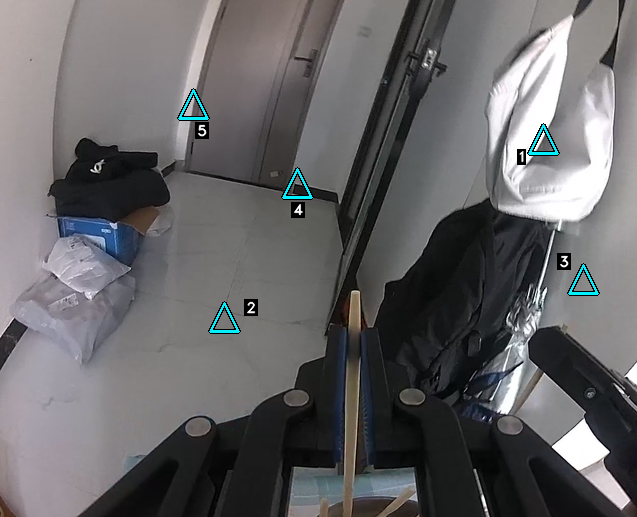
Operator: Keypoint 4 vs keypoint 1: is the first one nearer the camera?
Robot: no
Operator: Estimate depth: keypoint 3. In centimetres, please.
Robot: around 31.2 centimeters
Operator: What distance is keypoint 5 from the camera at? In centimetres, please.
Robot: around 195.7 centimeters
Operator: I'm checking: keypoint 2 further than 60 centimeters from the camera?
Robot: yes
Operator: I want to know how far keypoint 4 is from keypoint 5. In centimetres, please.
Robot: around 100.8 centimeters
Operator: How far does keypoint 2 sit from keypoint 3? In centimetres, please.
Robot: around 105.8 centimeters
